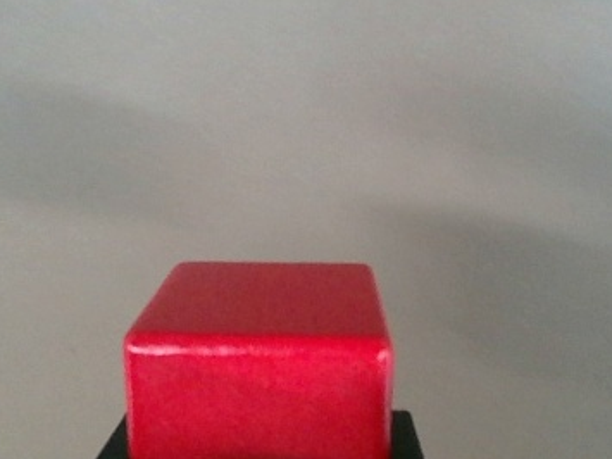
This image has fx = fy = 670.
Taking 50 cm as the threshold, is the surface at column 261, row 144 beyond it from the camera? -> nope
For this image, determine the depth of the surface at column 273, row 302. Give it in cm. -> roughly 13.8 cm
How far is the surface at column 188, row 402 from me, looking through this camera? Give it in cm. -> roughly 12.2 cm
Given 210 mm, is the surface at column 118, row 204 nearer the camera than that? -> nope
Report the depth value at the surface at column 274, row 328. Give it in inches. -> roughly 4.9 in
